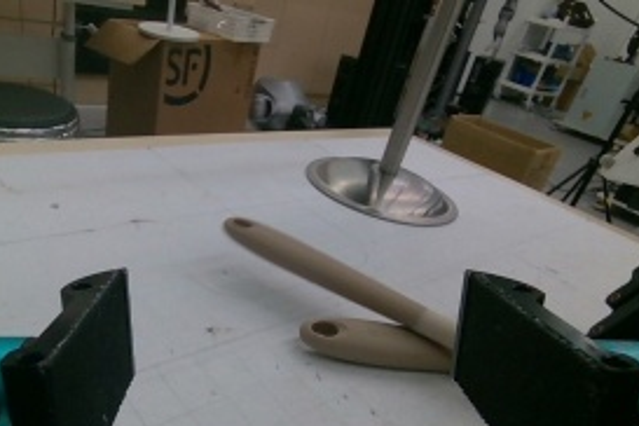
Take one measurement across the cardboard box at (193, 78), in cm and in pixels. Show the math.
Real size ≈ 55.9 cm
Edge pixels: (108, 78), (253, 78)
Apparent size = 253 − 108 = 145 px
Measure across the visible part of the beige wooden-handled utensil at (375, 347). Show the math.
Real size ≈ 2.3 cm
Edge pixels: (373, 366), (378, 322)
Apparent size = √((378 − 373)² + (366 − 322)²) = 44 px
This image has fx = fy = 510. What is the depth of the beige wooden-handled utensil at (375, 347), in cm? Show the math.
Distance from the camera = focal length × real size ÷ apparent size = 510 × 2.3 ÷ 44 = 26.7 cm
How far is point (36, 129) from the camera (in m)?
1.074
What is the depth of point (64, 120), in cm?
112.6
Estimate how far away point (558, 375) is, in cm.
7.5
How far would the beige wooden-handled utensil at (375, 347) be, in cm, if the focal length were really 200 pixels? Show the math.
Distance from the camera = focal length × real size ÷ apparent size = 200 × 2.3 ÷ 44 = 10.5 cm
